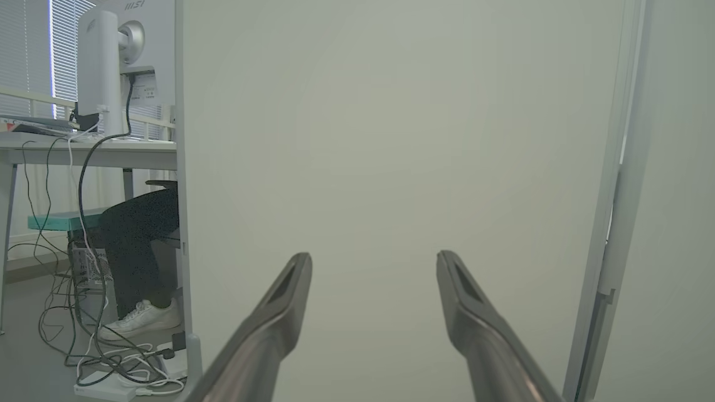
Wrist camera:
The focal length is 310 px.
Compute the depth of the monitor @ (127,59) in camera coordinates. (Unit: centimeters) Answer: Approx. 115.5 centimeters
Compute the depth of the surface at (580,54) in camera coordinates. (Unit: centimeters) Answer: Approx. 59.8 centimeters
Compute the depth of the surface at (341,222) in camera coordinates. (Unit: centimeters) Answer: Approx. 73.2 centimeters
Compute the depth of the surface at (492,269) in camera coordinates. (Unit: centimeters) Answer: Approx. 65.5 centimeters
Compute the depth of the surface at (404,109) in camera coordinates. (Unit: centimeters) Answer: Approx. 68.4 centimeters
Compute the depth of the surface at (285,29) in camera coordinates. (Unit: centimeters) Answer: Approx. 74.2 centimeters
